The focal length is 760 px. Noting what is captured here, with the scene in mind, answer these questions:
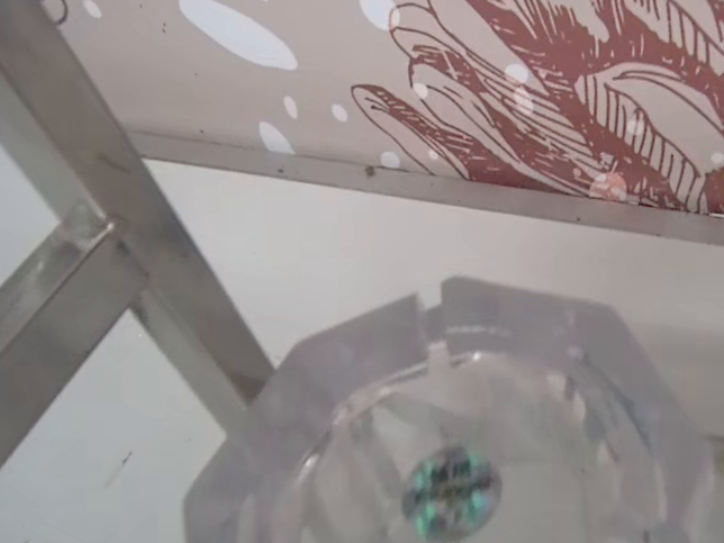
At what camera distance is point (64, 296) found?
13.6 centimetres

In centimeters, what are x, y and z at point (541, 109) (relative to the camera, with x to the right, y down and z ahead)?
(8.3, -7.0, 34.1)

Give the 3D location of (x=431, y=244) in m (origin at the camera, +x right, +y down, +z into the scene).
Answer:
(0.032, -0.011, 0.336)

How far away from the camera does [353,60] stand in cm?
38.3

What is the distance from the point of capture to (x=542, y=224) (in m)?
0.32

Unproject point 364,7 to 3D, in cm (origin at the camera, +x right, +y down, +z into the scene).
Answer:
(0.4, -11.4, 35.9)

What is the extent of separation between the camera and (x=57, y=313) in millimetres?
136

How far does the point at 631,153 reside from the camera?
327 mm

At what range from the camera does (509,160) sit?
369 mm

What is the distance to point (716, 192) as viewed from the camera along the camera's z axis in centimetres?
31.5

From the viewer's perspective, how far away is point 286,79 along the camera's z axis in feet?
1.37

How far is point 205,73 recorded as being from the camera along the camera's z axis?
0.45m
